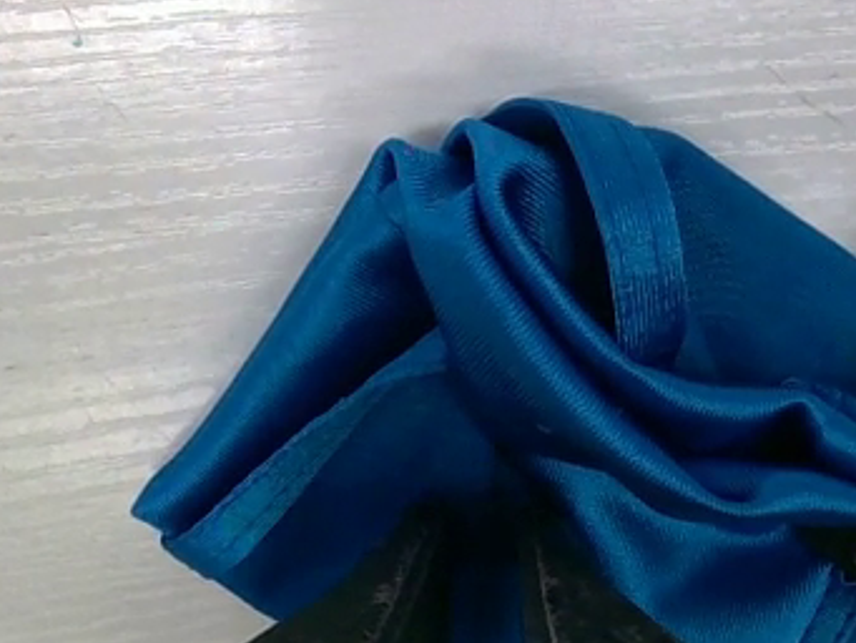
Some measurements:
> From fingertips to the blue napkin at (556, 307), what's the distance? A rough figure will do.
Looks like 5 centimeters.
